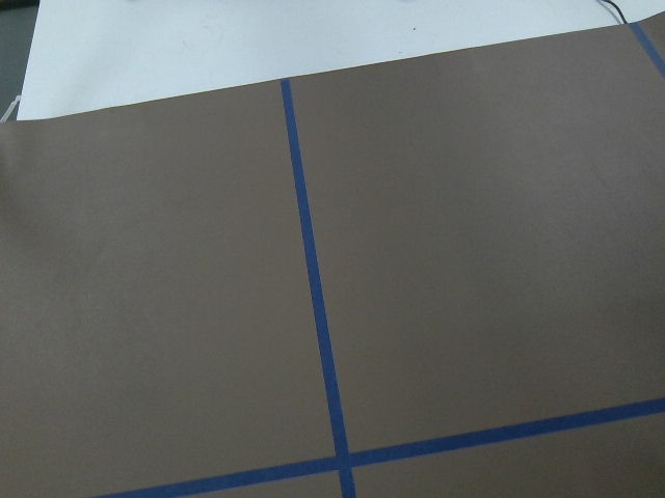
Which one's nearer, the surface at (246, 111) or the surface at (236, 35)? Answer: The surface at (246, 111)
